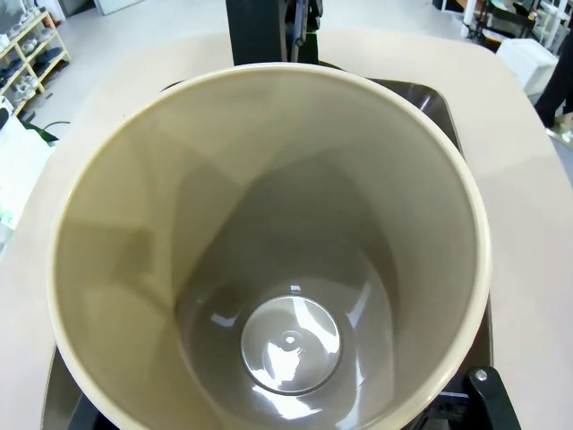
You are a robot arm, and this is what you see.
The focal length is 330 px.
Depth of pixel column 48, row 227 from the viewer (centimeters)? It's 26.0 centimeters away.
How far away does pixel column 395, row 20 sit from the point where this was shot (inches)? I'd estimate 83.4 inches.
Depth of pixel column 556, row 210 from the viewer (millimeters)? Maybe 223 millimeters.
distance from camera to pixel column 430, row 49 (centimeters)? The depth is 35.2 centimeters.
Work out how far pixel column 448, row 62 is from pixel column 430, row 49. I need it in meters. About 0.033 meters.
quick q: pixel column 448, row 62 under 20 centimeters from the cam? no
